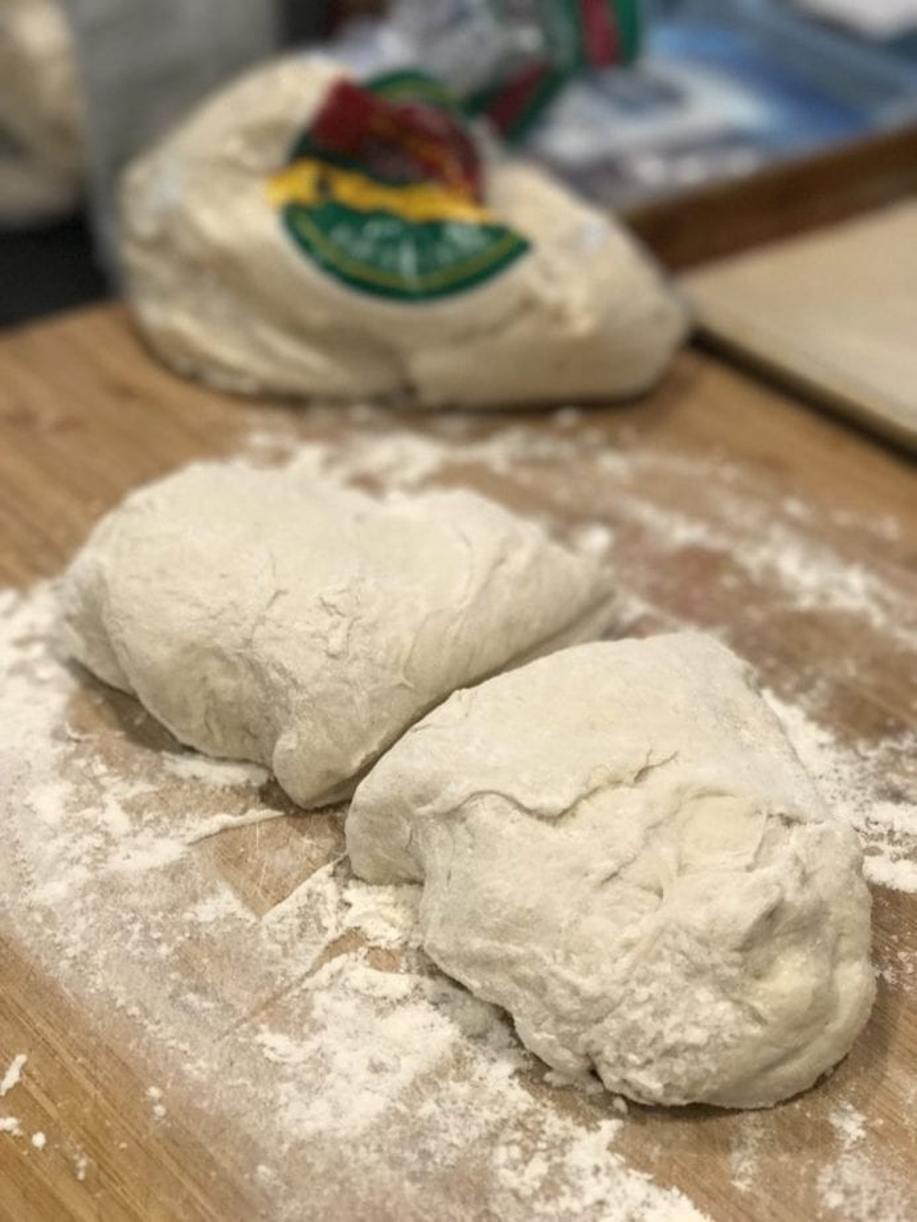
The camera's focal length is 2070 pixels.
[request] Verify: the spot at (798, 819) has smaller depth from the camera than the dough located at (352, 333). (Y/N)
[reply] Y.
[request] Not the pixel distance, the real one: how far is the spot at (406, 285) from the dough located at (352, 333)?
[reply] Somewhere around 3.2 centimeters.
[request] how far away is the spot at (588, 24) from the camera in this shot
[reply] The camera is 90.8 centimeters from the spot at (588, 24).
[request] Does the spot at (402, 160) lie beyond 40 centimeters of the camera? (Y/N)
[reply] Y.
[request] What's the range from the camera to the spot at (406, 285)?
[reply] Roughly 78.4 centimeters from the viewpoint.
